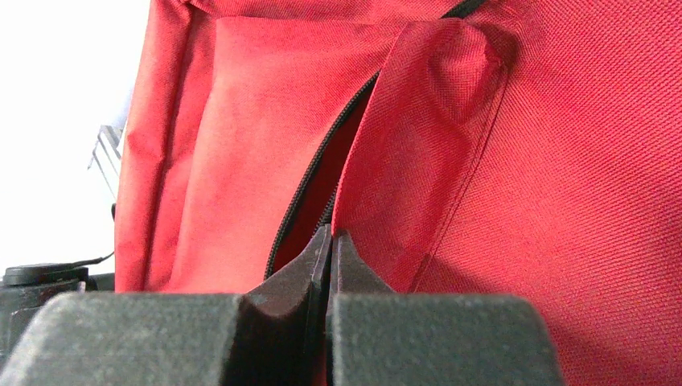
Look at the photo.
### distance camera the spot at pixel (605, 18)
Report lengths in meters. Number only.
0.125

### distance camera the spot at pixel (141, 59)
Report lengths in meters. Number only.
0.257

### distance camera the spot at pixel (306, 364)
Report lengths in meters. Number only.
0.061

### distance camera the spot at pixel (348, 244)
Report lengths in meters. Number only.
0.120

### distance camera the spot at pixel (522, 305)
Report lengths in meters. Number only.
0.033

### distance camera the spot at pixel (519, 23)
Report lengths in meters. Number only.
0.143

